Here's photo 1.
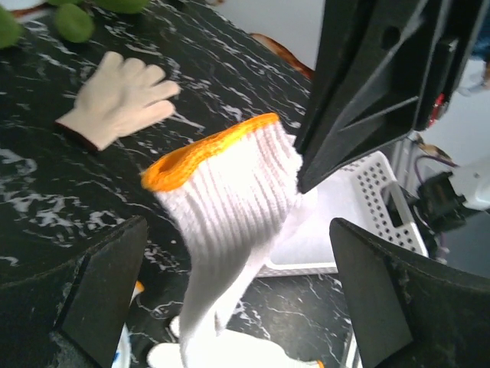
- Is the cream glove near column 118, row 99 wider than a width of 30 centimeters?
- no
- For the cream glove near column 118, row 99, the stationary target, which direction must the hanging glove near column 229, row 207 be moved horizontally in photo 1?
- left
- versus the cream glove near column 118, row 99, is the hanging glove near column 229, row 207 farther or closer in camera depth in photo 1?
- closer
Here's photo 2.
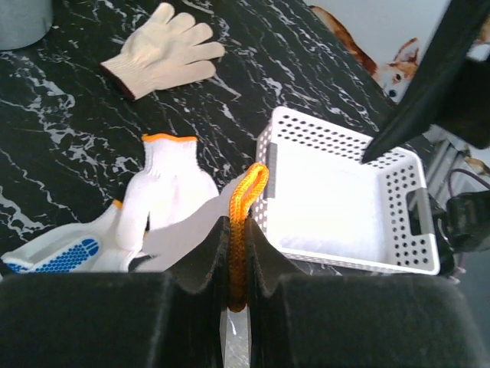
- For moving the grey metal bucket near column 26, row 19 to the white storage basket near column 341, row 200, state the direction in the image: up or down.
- down
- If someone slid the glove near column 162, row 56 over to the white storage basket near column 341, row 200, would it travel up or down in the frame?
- down
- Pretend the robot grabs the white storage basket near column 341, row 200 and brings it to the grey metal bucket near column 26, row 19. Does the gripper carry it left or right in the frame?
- left
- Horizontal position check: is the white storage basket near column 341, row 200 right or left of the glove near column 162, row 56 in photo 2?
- right
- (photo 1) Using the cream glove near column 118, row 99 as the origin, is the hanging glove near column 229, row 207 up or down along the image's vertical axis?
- down
